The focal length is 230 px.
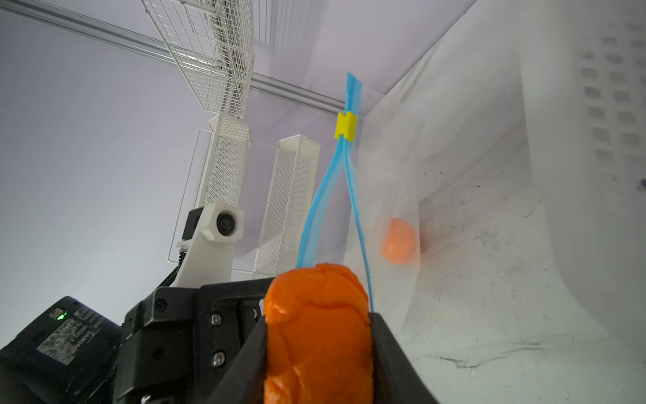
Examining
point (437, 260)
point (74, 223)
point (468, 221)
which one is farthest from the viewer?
point (74, 223)

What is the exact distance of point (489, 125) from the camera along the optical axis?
0.856ft

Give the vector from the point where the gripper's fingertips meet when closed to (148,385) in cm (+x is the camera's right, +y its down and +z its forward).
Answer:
(-8.8, 4.3, 2.3)

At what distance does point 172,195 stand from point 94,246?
19.7cm

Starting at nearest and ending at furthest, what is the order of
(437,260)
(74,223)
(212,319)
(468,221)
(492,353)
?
(212,319), (492,353), (468,221), (437,260), (74,223)

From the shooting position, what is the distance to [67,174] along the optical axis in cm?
53.3

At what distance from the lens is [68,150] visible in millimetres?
539

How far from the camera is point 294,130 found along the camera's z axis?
66.9cm

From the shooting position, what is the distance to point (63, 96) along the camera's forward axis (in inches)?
21.57

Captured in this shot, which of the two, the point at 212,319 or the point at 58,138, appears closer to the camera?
the point at 212,319

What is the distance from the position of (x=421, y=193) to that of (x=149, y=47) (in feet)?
2.413

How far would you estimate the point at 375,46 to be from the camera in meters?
0.470

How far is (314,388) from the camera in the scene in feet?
0.223

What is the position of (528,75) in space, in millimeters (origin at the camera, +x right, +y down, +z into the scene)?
(113, -60, 122)

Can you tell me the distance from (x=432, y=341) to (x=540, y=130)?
0.263 metres

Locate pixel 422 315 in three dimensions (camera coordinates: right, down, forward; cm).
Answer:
(13.9, 15.2, 30.5)

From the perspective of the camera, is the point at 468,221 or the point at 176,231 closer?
the point at 468,221

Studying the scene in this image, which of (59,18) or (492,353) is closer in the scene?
(492,353)

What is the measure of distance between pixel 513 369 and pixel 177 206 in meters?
0.659

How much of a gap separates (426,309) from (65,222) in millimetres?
768

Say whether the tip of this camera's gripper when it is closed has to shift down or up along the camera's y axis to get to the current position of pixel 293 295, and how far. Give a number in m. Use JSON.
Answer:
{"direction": "up", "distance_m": 0.018}

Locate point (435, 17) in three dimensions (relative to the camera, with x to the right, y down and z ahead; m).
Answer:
(0.199, -0.285, 0.386)

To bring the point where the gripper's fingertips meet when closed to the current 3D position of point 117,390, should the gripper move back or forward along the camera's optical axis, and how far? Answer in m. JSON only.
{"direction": "forward", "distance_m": 0.022}

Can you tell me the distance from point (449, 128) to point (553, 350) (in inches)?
9.81

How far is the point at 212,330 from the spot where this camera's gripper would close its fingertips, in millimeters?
85

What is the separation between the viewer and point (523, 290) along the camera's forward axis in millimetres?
197

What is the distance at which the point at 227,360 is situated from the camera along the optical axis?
137 mm
